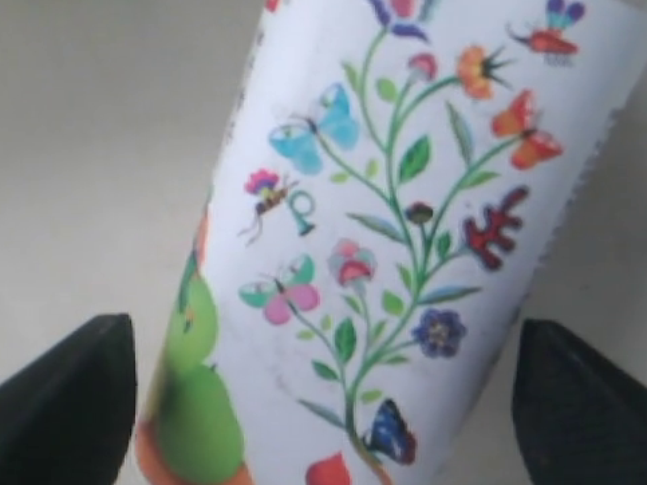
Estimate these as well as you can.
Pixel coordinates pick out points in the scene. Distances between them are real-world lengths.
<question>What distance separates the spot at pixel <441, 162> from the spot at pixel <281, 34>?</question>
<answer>About 32 mm.</answer>
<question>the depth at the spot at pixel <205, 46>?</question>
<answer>About 166 mm.</answer>
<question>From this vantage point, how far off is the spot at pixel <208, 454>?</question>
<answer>About 122 mm.</answer>
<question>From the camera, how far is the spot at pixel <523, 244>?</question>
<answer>About 102 mm.</answer>
